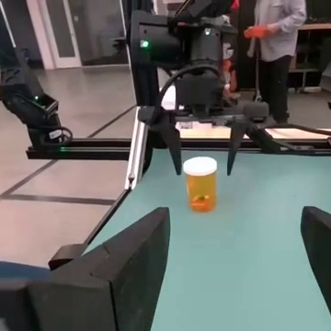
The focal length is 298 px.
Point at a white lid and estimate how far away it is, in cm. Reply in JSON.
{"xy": [201, 165], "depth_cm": 39.8}
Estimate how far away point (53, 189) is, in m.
2.184
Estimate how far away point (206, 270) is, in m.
0.312
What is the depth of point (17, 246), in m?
1.629
